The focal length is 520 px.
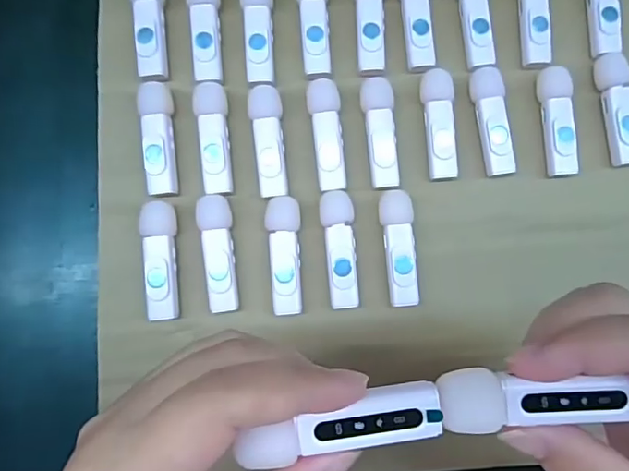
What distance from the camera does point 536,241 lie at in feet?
0.992

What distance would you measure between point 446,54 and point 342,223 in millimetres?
122

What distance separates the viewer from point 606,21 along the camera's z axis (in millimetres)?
300

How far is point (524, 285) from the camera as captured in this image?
30.0 cm

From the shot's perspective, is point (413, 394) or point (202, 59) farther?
point (202, 59)

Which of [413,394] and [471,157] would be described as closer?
[413,394]

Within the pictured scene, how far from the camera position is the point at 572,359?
0.160 meters

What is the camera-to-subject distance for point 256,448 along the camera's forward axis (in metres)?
0.158

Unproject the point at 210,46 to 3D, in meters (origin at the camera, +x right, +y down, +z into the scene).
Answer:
(-0.060, -0.109, 0.300)

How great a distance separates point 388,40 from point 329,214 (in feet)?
0.370

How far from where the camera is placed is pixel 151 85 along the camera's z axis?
0.979 feet

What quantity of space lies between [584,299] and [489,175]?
13.1 centimetres

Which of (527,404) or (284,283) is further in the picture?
(284,283)

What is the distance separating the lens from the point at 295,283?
0.289 m

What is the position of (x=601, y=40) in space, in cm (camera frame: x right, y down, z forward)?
(17.1, -11.6, 30.0)

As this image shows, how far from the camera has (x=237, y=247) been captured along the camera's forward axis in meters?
0.304

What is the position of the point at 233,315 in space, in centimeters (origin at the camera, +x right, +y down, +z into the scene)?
(-4.5, 4.4, 29.7)

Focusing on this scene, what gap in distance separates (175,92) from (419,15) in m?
0.151

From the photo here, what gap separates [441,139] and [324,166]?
68 millimetres

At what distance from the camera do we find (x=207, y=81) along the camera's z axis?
0.990ft

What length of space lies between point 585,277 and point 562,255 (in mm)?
17
